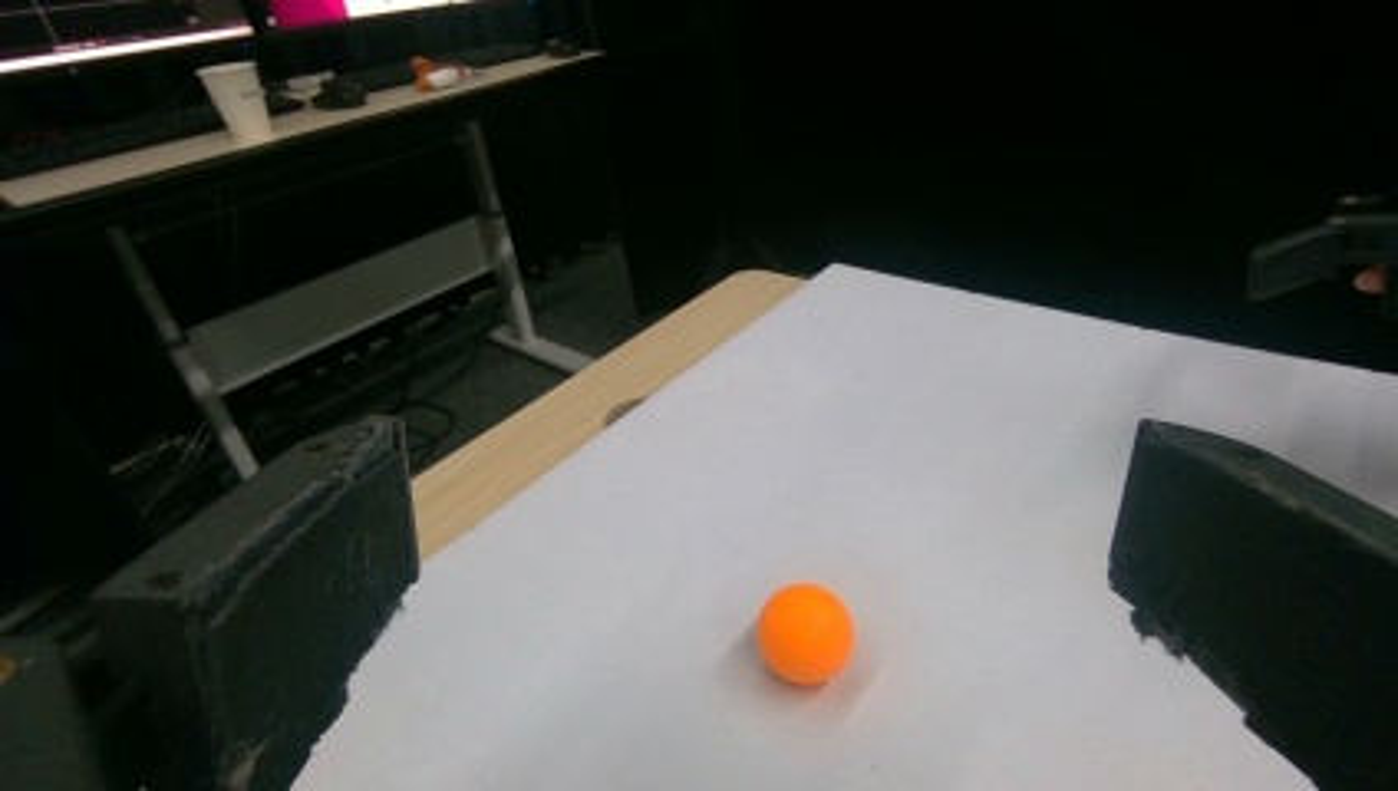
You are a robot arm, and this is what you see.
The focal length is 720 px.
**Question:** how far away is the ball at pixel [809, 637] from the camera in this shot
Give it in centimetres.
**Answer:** 28.4 centimetres

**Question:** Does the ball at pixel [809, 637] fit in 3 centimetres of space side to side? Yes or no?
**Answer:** No

